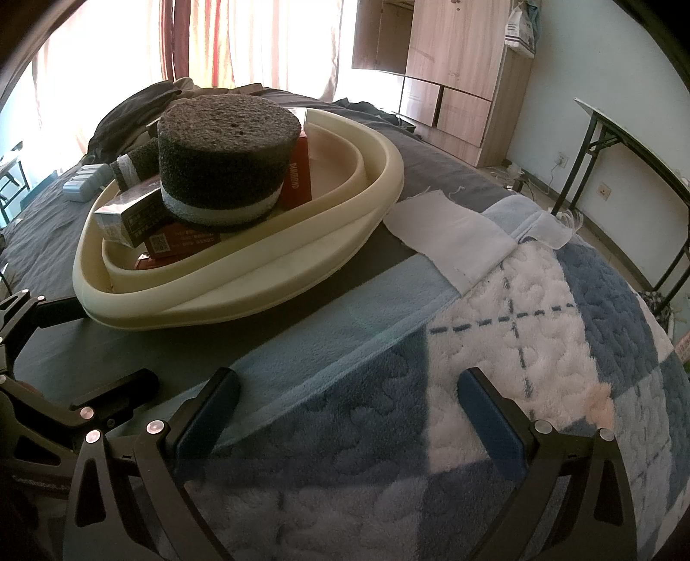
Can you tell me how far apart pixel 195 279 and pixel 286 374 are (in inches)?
1.94

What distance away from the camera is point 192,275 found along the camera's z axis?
0.09 meters

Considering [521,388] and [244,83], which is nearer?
[521,388]

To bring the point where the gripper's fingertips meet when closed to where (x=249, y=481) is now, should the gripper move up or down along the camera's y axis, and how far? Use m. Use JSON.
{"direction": "down", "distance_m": 0.027}

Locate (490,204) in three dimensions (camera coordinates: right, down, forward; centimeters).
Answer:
(9.1, -5.3, 14.7)

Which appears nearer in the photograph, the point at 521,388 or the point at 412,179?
the point at 521,388

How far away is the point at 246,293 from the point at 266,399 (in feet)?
0.12

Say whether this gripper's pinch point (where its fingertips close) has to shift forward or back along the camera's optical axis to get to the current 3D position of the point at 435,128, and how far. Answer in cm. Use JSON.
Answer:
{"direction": "forward", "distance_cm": 119.2}

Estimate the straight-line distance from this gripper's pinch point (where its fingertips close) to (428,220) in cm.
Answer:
8.5

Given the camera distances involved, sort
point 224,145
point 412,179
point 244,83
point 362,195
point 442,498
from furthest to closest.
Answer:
point 244,83
point 412,179
point 362,195
point 224,145
point 442,498

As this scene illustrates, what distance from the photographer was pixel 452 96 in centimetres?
110.9

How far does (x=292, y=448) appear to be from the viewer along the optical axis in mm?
74

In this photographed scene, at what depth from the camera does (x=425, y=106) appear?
1.29m

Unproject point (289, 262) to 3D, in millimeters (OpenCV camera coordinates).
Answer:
(-21, -10, 97)

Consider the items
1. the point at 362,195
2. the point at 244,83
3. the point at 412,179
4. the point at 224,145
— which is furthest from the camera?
the point at 244,83

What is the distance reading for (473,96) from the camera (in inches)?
39.99

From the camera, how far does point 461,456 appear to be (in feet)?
0.23

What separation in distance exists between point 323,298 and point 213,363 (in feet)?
0.18

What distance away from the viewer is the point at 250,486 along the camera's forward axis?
65 millimetres

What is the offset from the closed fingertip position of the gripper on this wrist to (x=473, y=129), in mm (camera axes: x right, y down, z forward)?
(676, -893, 1005)

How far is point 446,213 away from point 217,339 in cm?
13.4

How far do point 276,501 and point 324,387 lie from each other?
4.4 cm

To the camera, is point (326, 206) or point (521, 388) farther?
point (326, 206)

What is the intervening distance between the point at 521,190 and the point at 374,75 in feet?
4.10

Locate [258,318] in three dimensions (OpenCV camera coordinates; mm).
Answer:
(-38, 13, 109)

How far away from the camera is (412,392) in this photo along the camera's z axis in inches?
3.25

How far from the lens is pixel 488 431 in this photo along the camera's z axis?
6.7cm
